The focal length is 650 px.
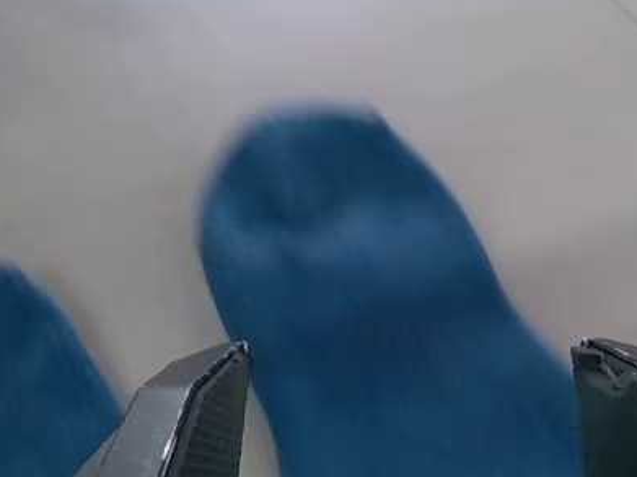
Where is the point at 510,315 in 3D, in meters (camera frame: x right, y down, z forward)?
(0.057, 0.023, 0.186)

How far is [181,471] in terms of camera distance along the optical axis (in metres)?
0.066

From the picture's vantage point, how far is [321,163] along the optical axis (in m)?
0.206

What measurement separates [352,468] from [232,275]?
0.064 meters

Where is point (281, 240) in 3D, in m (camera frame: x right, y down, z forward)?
(-0.011, 0.001, 0.190)

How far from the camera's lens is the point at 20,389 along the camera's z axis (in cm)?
16.7

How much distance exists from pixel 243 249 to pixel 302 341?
3.3 cm

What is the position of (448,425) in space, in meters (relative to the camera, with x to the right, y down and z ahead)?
(0.034, 0.049, 0.163)

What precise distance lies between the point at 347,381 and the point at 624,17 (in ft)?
0.734

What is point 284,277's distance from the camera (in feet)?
0.601

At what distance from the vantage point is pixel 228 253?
0.189 meters

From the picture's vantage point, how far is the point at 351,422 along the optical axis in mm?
164

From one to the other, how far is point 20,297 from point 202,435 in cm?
12.9

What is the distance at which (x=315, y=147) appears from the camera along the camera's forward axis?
0.209m

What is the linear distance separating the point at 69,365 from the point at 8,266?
4.6cm

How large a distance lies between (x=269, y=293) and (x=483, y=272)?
64 millimetres

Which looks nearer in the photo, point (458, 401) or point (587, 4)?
point (458, 401)

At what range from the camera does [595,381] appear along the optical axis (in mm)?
88

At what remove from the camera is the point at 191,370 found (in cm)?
8.6
